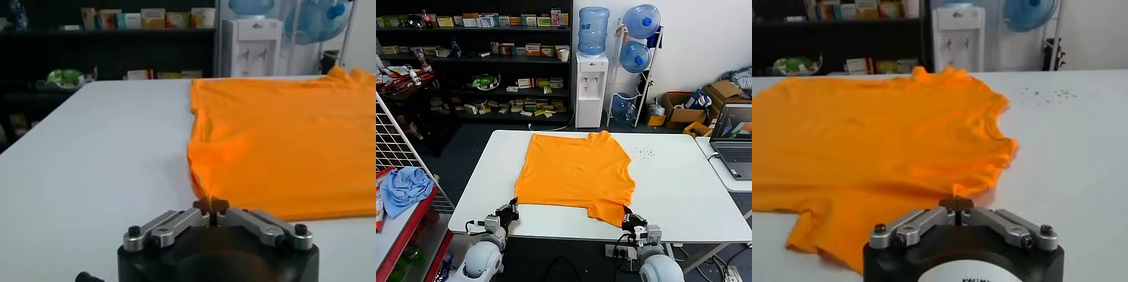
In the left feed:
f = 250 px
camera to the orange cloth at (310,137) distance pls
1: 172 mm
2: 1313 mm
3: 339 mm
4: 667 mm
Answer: 3
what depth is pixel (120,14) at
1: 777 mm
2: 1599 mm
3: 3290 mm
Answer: 2
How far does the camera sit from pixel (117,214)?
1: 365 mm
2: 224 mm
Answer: 2
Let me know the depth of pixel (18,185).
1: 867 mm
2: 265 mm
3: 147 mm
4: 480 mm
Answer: 2
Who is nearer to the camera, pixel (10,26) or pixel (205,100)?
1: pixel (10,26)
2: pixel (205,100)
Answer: 2
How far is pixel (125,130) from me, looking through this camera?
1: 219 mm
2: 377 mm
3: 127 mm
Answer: 2
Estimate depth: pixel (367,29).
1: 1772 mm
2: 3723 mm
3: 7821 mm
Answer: 1
